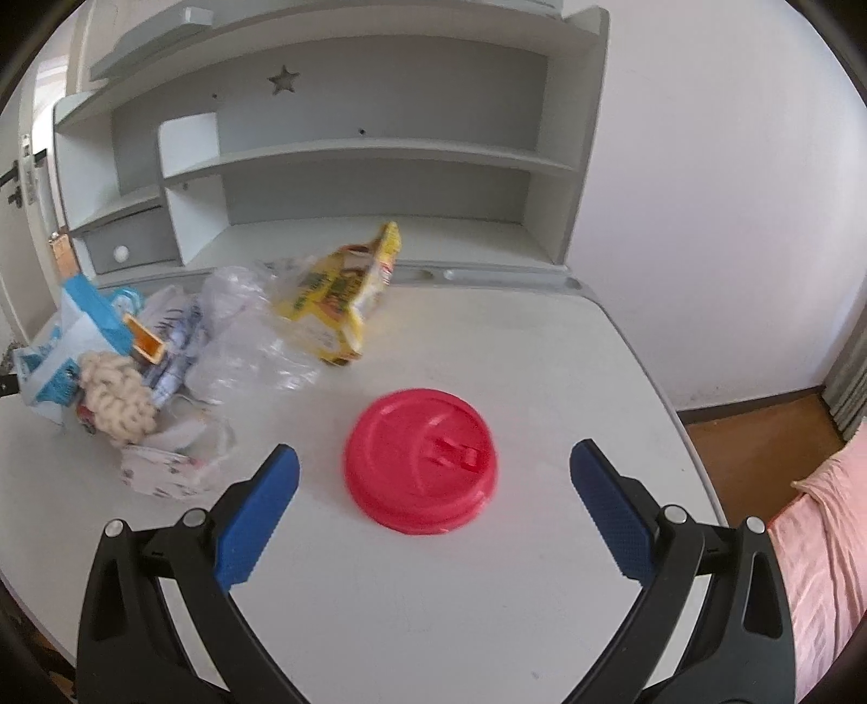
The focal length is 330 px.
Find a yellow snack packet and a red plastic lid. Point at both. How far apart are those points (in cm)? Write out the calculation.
Yellow snack packet: at (338, 294), depth ≈ 27.3 cm
Red plastic lid: at (420, 458), depth ≈ 16.6 cm
Offset across the image ≈ 12.9 cm
Depth offset = 27.3 - 16.6 = 10.7 cm
Distance = sqrt(offset across the image^2 + depth offset^2) = sqrt(12.9^2 + 10.7^2) = 16.8 cm
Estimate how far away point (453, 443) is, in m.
0.17
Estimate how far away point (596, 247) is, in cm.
57.8
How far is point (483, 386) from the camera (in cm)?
22.7
